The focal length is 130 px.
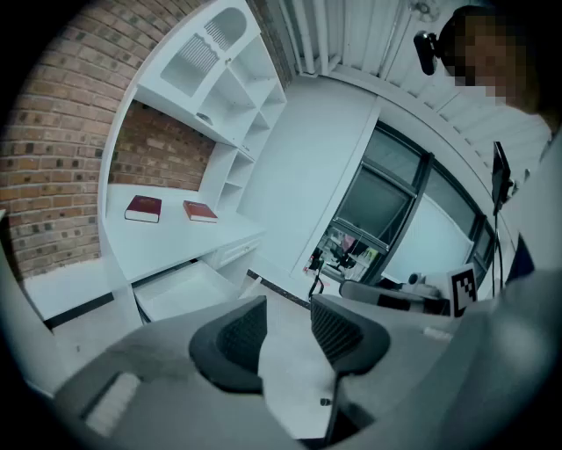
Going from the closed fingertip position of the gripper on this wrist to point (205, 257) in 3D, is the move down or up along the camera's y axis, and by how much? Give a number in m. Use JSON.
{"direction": "down", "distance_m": 0.093}

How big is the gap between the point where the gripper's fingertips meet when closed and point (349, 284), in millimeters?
82

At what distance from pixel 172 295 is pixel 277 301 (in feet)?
4.247

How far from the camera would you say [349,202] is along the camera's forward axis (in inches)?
59.24

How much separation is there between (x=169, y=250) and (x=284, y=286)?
4.507 feet

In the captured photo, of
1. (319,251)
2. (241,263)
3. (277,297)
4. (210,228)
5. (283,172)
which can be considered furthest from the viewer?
(319,251)

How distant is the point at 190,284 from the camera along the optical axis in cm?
50.7

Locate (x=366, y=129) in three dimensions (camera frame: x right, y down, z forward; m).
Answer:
(0.874, -1.037, 1.078)

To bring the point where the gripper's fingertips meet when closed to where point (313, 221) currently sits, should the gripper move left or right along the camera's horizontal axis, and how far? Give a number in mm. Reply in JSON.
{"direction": "right", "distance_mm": 292}

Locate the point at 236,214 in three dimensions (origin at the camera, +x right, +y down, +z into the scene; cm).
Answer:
(-43.3, -12.4, 117.4)

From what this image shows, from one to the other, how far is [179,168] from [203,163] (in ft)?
0.699

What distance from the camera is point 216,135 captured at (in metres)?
0.682

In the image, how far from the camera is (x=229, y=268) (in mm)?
1140

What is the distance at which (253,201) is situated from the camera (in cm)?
141.8

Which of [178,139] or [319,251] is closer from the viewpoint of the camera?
[178,139]

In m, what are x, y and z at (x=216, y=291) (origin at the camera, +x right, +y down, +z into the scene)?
(-0.320, 0.304, 0.556)

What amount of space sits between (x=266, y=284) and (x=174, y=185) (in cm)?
142.3

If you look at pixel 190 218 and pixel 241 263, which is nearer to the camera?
pixel 190 218

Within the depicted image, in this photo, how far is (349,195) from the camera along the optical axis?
1487mm

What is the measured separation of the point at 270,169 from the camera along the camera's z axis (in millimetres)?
1329

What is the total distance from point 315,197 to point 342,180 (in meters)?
0.317

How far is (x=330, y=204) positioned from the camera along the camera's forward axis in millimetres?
1281

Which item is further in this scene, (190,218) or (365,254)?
(365,254)

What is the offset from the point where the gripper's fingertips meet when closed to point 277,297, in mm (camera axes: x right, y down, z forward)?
(-93, 811, 1415)

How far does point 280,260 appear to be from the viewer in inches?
58.23

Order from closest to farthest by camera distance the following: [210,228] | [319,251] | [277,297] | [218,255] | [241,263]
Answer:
[218,255] → [210,228] → [241,263] → [277,297] → [319,251]

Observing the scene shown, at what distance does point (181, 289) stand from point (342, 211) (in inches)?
65.04
